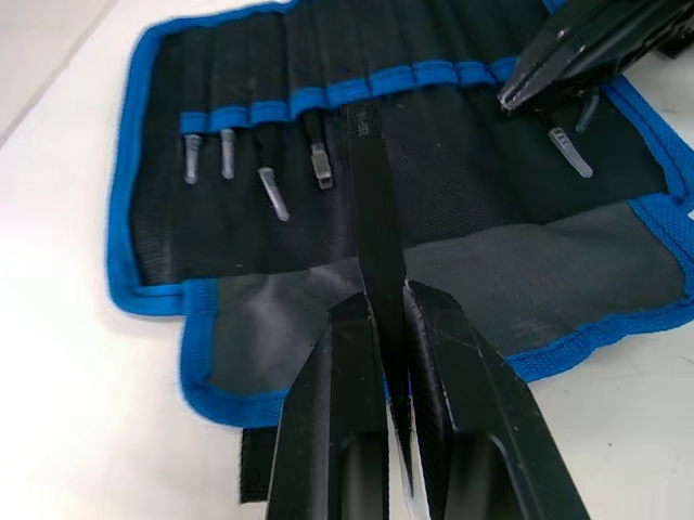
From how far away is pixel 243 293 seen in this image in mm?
154

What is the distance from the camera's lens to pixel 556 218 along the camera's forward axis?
0.509 feet

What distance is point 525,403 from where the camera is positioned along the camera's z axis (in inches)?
2.47

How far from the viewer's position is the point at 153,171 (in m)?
0.181

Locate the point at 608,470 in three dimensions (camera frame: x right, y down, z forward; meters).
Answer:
(0.076, 0.062, 0.124)

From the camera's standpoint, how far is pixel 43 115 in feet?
0.679

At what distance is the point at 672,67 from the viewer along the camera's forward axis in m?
0.186

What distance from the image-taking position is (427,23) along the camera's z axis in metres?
0.202

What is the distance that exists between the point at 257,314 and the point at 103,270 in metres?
0.070

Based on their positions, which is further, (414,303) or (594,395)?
(594,395)

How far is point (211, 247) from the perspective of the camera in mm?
163

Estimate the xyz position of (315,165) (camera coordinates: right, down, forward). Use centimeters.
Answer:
(-1.4, -3.9, 17.8)

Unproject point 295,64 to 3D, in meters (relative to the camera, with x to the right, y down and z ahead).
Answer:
(-0.025, -0.092, 0.201)

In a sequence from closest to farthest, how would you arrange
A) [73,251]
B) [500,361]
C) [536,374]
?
[500,361], [536,374], [73,251]

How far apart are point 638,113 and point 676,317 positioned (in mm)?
89

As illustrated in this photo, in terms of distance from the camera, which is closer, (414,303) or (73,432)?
(414,303)

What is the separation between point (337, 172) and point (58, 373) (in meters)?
0.128

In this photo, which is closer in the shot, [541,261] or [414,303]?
[414,303]

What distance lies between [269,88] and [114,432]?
0.506 feet

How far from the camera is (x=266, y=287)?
15.5 cm

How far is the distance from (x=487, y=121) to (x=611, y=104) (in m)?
0.051

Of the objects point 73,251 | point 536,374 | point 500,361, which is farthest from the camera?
point 73,251

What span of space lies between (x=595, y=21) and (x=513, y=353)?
0.419 feet
